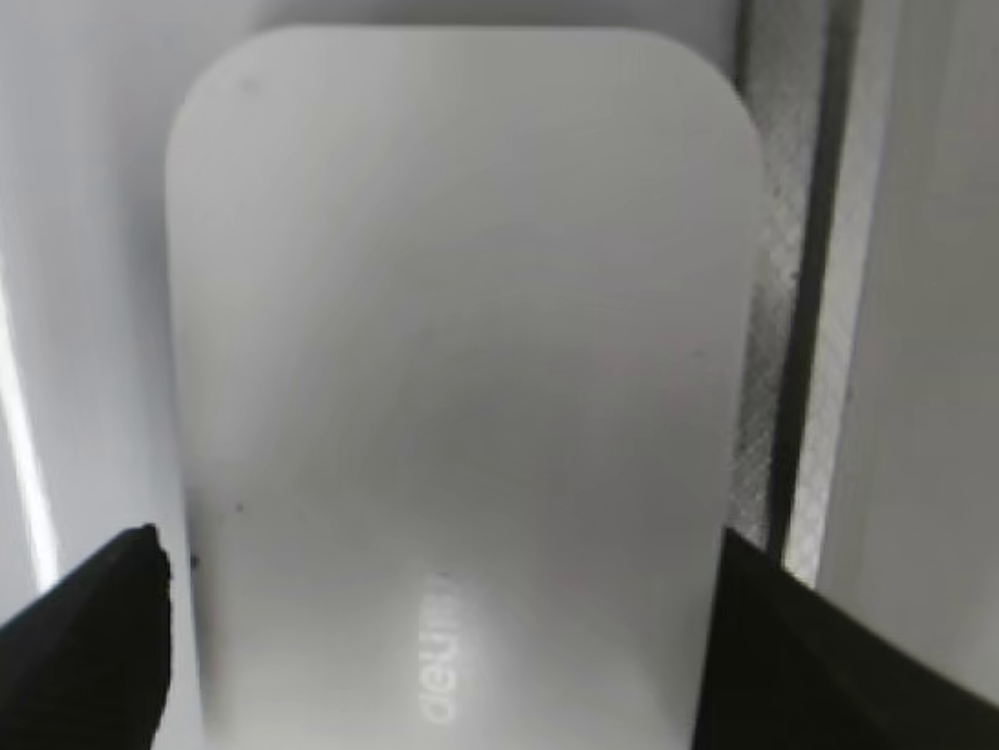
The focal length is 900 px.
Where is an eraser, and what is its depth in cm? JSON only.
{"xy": [458, 443], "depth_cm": 9.7}
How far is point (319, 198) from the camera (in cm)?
9.1
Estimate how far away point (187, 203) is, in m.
0.094
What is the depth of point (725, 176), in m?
0.088
